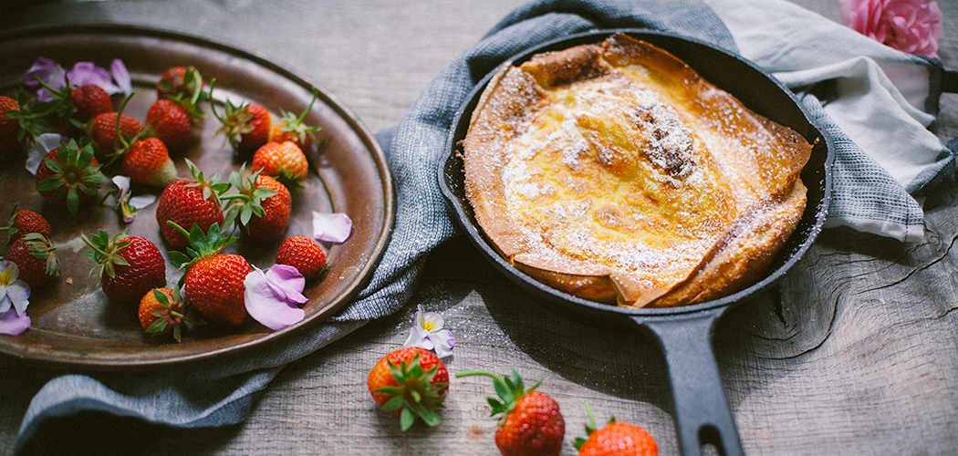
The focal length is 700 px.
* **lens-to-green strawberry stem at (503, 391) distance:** 307 millimeters
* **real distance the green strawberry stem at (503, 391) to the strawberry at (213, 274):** 149 millimeters
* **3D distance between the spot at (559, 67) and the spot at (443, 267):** 137 millimeters
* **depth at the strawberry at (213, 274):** 334 millimeters
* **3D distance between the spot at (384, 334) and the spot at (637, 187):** 155 millimeters
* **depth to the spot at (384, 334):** 369 millimeters
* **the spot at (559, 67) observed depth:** 413 millimeters
